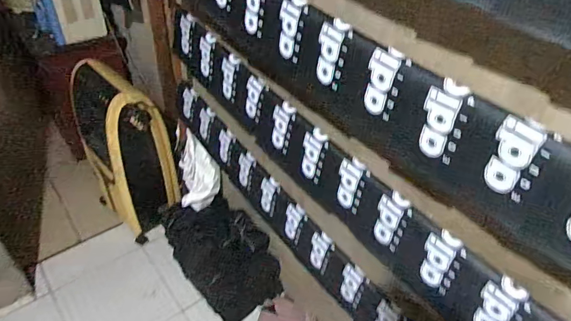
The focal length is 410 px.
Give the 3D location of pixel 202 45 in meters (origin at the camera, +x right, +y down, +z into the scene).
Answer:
(-0.245, -0.343, 1.223)

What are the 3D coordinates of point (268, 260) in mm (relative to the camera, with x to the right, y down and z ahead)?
(-70, 403, 1655)

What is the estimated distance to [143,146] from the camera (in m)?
1.585

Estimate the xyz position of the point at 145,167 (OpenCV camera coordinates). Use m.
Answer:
(-0.559, 0.029, 1.643)

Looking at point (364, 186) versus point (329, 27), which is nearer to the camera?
point (329, 27)

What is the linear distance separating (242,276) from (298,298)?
0.238 m

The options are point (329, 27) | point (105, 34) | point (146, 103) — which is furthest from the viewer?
point (105, 34)

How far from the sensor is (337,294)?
112.8 cm

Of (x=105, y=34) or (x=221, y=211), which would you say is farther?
(x=105, y=34)

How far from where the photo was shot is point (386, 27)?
818mm

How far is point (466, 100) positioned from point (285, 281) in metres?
1.185

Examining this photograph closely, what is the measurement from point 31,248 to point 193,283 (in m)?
0.617

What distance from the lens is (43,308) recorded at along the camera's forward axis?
1514 mm

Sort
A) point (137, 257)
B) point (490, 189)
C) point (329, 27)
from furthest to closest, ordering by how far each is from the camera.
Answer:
point (137, 257) > point (329, 27) > point (490, 189)

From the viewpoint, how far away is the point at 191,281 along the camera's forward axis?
165.5 centimetres

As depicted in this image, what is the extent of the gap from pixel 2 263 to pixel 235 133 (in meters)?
0.930

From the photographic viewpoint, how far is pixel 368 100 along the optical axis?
761 millimetres

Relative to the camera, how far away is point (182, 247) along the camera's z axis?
5.525ft

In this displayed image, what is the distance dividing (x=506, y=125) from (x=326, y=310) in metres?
1.167

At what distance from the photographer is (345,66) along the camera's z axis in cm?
78.6

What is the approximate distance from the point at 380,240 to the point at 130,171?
109.1 centimetres

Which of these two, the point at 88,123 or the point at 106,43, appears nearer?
the point at 88,123

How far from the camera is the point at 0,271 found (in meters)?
1.411
